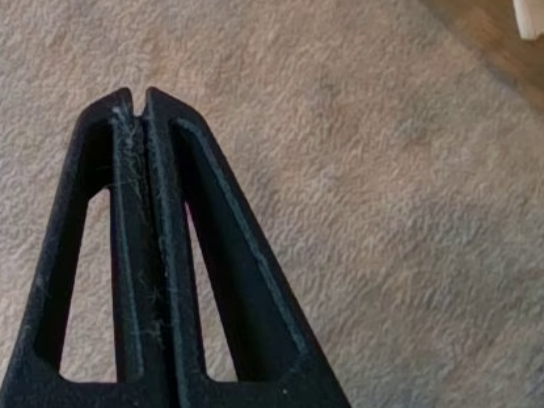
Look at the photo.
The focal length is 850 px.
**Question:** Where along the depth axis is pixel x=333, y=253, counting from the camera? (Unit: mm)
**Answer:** 661 mm

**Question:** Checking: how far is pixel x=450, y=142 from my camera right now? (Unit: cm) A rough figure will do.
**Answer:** 68 cm

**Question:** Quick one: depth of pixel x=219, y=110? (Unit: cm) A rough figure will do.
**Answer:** 63 cm

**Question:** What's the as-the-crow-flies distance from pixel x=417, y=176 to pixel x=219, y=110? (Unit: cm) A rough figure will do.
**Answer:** 15 cm

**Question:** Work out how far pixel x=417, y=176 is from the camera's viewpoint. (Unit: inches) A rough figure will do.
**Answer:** 26 in

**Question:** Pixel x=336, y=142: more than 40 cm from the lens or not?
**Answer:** Yes

